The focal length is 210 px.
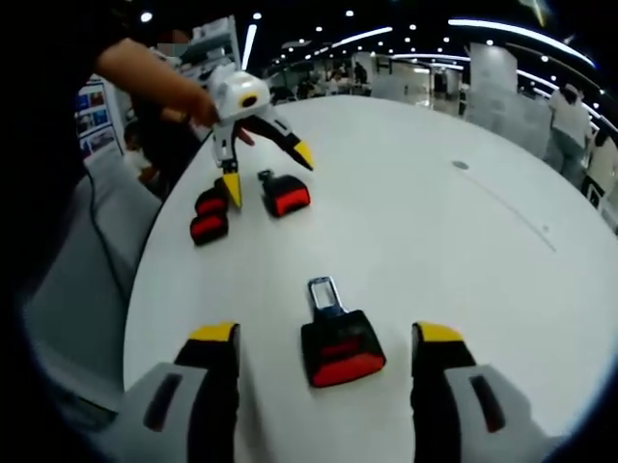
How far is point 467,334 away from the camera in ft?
0.38

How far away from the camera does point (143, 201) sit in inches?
12.86

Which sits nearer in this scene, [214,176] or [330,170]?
[330,170]

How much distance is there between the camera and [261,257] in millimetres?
212

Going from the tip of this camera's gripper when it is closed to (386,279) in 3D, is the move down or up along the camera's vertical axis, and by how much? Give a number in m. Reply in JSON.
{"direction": "up", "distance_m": 0.022}

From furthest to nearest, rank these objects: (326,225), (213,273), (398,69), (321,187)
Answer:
(398,69)
(321,187)
(326,225)
(213,273)

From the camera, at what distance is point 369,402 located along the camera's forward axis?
3.92 inches

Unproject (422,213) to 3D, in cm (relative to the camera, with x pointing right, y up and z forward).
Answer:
(13.4, 2.7, 23.0)

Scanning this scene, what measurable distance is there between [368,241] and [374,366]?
0.436 ft

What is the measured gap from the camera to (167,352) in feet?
0.44

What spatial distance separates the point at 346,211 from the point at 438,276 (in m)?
0.14

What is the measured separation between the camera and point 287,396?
0.11 meters

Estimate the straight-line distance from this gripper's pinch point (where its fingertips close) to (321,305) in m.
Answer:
0.03

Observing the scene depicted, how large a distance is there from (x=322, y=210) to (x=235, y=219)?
0.12 metres

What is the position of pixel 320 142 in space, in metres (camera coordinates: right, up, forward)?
(0.011, 0.231, 0.468)

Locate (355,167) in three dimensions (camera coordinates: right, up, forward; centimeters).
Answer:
(7.1, 12.0, 33.9)

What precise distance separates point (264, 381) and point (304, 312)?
2.68 inches

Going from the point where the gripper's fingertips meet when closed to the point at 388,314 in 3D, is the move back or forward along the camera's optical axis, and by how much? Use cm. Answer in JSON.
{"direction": "forward", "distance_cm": 2.2}

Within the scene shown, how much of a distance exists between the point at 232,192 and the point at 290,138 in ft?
0.38

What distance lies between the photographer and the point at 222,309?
0.17 meters

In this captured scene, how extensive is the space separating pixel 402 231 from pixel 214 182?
0.36 metres

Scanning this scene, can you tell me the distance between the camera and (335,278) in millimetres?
182

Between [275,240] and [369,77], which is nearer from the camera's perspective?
[275,240]

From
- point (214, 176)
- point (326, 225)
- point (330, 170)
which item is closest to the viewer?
point (326, 225)

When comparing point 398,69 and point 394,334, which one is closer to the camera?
point 394,334

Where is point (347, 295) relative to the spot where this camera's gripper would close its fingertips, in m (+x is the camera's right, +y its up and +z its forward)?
(0.023, 0.010, 0.042)

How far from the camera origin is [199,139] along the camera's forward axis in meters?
0.90
